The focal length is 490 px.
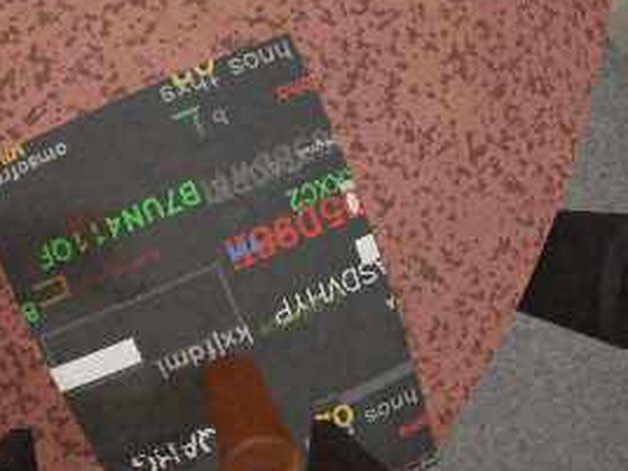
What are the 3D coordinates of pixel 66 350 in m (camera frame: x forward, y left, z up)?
(0.189, 0.105, -0.051)

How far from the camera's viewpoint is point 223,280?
20.6 cm

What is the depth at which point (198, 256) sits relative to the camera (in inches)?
7.97

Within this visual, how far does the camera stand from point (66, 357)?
0.189m

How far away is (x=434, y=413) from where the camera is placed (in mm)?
275

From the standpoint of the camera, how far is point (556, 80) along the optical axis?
0.933 feet

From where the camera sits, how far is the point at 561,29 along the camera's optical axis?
0.285m

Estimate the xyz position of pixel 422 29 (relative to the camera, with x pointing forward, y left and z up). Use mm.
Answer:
(255, -65, 111)

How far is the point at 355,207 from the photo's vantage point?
221mm

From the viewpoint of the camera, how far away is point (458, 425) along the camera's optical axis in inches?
42.46

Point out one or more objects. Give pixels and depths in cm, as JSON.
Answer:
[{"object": "book", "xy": [202, 275], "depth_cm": 20.4}, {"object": "cylinder", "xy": [249, 432], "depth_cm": 13.7}]
